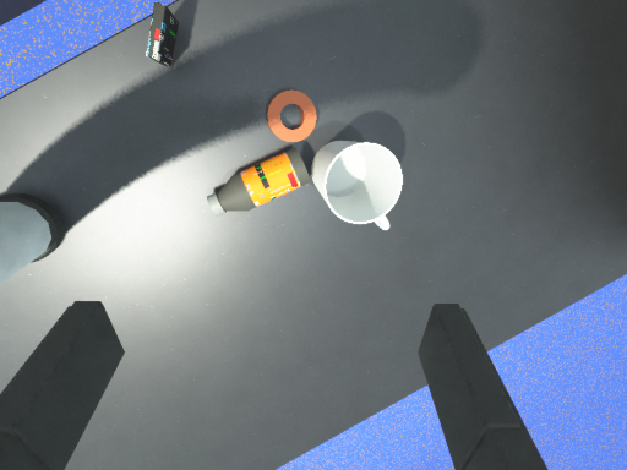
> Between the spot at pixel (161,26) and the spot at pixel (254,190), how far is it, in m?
0.19
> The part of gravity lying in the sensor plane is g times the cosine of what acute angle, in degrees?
67
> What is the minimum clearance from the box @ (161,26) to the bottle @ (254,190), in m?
0.15
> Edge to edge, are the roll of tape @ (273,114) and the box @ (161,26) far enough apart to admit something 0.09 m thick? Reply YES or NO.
YES
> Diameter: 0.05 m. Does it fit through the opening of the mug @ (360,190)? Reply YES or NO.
YES
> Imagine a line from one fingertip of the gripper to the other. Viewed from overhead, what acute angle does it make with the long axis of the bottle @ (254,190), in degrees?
24
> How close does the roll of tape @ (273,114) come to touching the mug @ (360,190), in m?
0.03
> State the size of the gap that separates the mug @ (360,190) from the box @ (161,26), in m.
0.21
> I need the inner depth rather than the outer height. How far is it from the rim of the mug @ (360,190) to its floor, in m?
0.11
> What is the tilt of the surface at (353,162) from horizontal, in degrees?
0
